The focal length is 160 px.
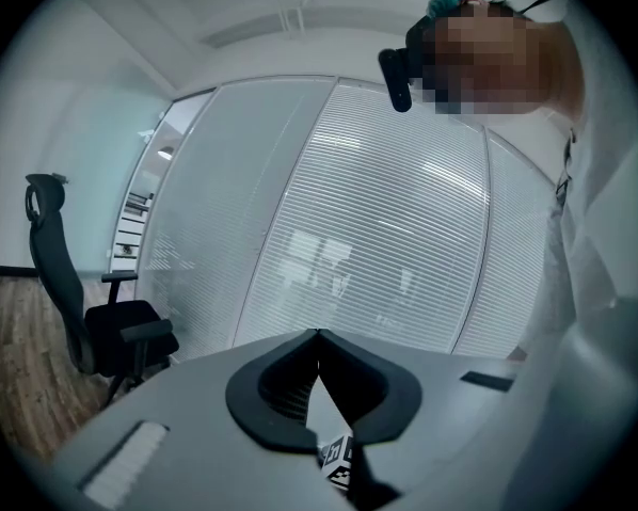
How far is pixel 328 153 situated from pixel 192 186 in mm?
943

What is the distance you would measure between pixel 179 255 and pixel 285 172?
2.888ft

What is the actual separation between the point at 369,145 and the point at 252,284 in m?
0.971

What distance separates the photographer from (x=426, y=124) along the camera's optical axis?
71.8cm

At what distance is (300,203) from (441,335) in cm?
97.2

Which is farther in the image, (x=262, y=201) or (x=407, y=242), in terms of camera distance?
(x=262, y=201)

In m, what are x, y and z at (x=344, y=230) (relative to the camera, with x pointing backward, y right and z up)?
(-0.742, 0.118, 0.115)

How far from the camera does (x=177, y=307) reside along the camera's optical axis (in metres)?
0.852

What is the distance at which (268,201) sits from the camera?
2.625 ft

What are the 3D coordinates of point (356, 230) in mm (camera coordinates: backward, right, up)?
(-735, 177, 114)

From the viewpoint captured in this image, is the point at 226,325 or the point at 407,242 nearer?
the point at 407,242

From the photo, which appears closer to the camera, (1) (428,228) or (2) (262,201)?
(1) (428,228)

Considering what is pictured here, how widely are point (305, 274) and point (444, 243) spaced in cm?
69.7

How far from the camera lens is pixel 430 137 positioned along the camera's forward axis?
28.03 inches

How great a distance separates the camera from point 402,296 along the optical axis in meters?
0.690

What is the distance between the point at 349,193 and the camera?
2.461 ft

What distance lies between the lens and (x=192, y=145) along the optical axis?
92.6 centimetres

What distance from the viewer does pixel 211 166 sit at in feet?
2.872

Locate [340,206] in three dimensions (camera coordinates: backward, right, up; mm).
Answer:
(-752, 106, 236)

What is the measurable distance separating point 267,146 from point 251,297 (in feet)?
2.875

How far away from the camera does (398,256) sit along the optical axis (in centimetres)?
70.5
